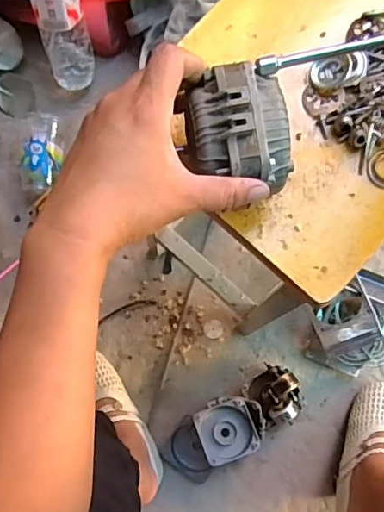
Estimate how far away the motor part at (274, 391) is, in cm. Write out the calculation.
Opposite edges: (274, 365), (274, 425)
Real span: about 9.6 cm
Apparent span = 425 - 365 = 60 px
Focal length: about 520 px
Depth = focal length * real span / apparent span = 520 * 9.6 / 60 = 83.2 cm
